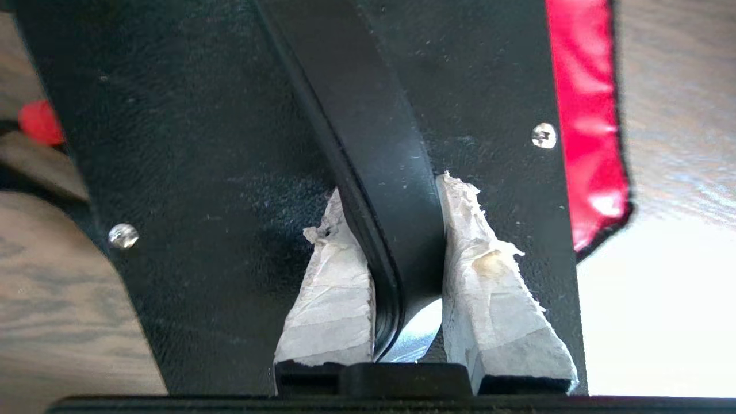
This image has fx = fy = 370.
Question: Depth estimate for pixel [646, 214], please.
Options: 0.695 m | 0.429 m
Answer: 0.429 m

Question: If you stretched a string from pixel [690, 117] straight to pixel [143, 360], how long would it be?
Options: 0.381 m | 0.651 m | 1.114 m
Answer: 0.651 m

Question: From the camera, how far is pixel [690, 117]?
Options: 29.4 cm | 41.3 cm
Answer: 41.3 cm

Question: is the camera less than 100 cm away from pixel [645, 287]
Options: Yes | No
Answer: Yes

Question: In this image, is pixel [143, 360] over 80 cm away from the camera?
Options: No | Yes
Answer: No

